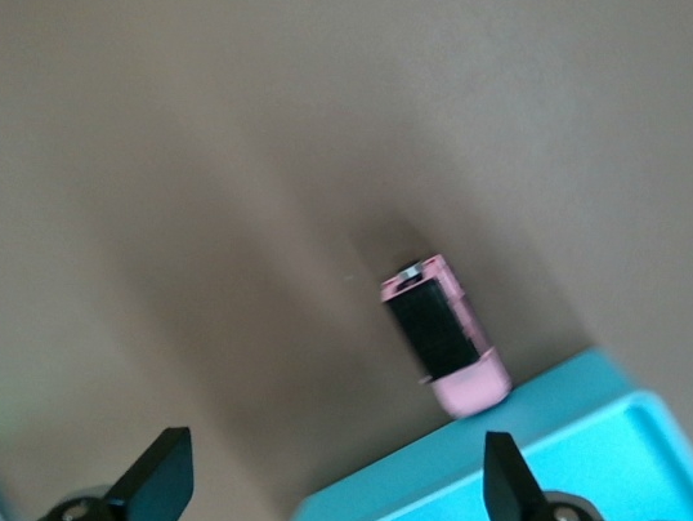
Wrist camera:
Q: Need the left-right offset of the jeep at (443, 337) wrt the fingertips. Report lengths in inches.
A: right: 2.4
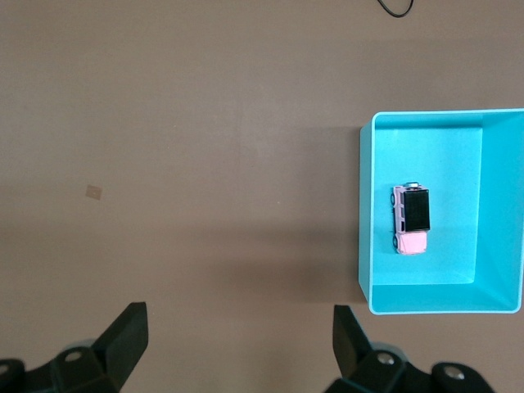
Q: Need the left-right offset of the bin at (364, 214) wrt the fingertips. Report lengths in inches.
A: right: 7.3
